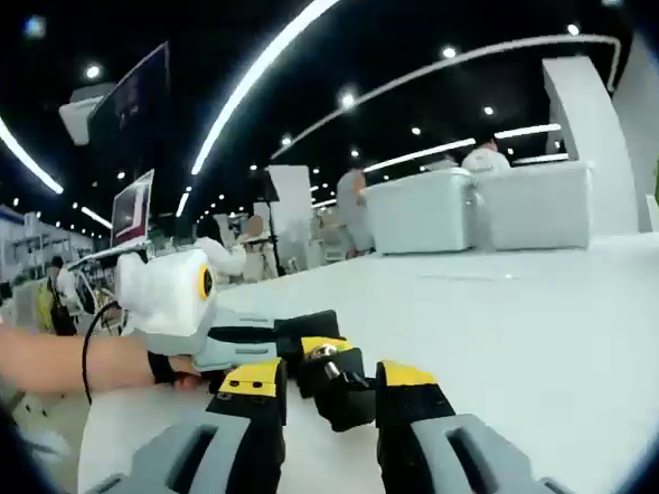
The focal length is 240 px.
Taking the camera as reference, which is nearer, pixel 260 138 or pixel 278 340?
pixel 278 340

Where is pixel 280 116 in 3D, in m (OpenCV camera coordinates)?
(-0.823, -2.152, 3.421)

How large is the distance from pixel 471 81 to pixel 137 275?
159.35 inches

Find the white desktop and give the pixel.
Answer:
(548, 348)

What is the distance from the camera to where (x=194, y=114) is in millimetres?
2644

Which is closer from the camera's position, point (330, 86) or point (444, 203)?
point (444, 203)

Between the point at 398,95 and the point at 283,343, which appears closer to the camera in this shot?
the point at 283,343

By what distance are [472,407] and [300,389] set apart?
0.12 m

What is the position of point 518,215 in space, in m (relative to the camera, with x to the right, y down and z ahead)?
(0.535, -0.092, 0.508)

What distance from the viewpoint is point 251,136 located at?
383.9 centimetres

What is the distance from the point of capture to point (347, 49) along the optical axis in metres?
2.09

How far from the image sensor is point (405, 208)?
792mm

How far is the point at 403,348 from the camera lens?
0.21m

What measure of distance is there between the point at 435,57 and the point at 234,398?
348.7 centimetres

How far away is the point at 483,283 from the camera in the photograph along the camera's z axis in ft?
1.13

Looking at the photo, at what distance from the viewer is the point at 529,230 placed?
49.1 cm

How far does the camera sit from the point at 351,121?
3890 millimetres

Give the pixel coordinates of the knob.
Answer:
[332,370]

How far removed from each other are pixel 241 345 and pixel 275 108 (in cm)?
385.0
